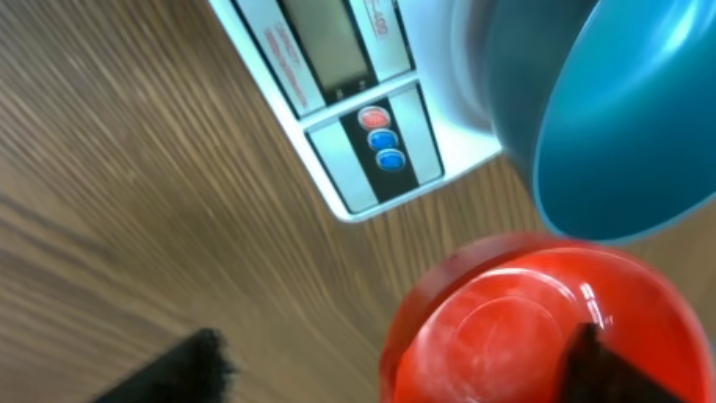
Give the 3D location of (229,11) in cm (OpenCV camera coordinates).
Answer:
(-4.4, -6.6, 17.8)

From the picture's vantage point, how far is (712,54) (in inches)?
8.85

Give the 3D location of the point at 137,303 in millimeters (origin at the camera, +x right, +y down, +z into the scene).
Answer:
(-114, 53, 277)

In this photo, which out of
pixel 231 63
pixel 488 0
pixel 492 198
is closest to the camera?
pixel 488 0

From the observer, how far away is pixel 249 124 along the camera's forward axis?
0.230m

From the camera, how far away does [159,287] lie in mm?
275

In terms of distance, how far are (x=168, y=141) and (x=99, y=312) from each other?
0.355ft

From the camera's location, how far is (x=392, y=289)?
0.365m

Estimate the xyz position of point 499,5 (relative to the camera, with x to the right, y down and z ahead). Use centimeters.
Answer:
(5.0, -6.9, 17.2)

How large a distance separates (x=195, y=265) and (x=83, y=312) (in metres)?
0.056

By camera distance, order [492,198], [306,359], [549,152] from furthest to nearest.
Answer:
[306,359] → [492,198] → [549,152]

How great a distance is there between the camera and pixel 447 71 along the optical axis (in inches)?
8.75

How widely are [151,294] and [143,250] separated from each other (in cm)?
3.3

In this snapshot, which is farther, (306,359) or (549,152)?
(306,359)

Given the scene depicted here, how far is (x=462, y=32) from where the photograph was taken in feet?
0.646

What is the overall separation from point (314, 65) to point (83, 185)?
0.108 m

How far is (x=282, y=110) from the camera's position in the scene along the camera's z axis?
0.214m

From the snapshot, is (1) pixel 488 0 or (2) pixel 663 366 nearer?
(2) pixel 663 366

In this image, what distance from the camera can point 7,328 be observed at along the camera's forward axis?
0.255 m

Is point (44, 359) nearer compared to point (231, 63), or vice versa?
point (231, 63)

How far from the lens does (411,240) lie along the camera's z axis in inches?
13.21

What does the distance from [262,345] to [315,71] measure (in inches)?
8.31

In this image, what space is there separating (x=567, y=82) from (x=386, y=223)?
136 millimetres
